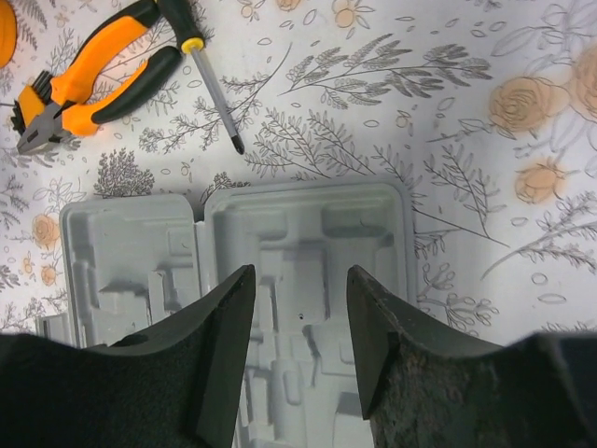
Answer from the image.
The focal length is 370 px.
In this shot, the vertical image direction of the case at pixel x=140, y=260 with respect to the screwdriver at pixel x=183, y=25 is down.
In the image, the case at pixel x=140, y=260 is, relative to the pliers at pixel x=48, y=121, on the right.
In the image, the pliers at pixel x=48, y=121 is, relative to the screwdriver at pixel x=183, y=25, on the left.
